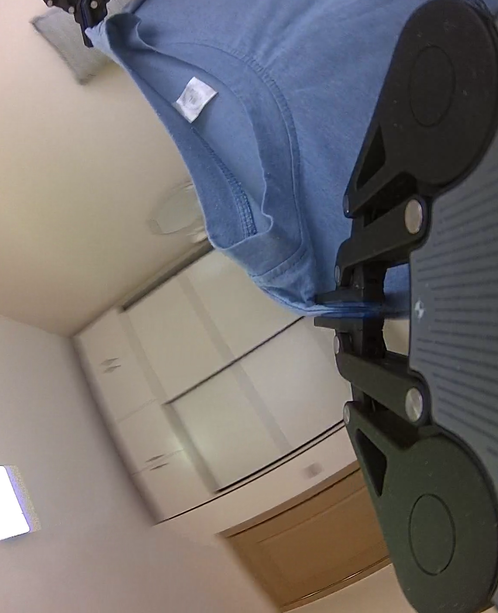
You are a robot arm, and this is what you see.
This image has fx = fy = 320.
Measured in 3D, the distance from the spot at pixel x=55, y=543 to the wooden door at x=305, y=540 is 1.93 meters.
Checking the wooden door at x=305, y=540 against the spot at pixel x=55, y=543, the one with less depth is the spot at pixel x=55, y=543.
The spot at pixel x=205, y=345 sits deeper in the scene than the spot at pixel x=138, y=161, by 0.82 meters.
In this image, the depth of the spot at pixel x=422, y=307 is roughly 0.06 meters.
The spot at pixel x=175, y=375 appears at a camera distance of 2.41 meters.
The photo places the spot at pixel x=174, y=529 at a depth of 2.16 meters.
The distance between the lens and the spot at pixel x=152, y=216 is 1.99 meters.
